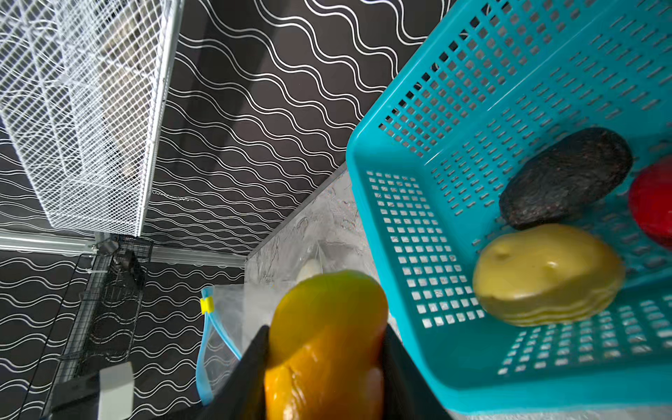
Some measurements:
nearer the camera? the surface at [259, 46] or the surface at [298, 307] Answer: the surface at [298, 307]
The surface at [293, 229] vs the surface at [330, 83]: how much deeper into the scene is the first? Answer: The surface at [293, 229] is 0.225 m farther back.
Camera distance of the surface at [581, 102]? Answer: Approximately 0.205 m.
Check whether the distance from the camera to the surface at [600, 202] is below 0.1 m. Yes or no? Answer: No
In three-dimensional space, how far apart are the surface at [330, 83] and the surface at [293, 229]? Answer: Best guess: 0.338 m.
In this picture, how far from the camera is the surface at [271, 179]? Answer: Depth: 0.544 m.
Tell me how far it is between the surface at [298, 307] and the surface at [581, 102]. Answer: Roughly 0.290 m in a straight line.
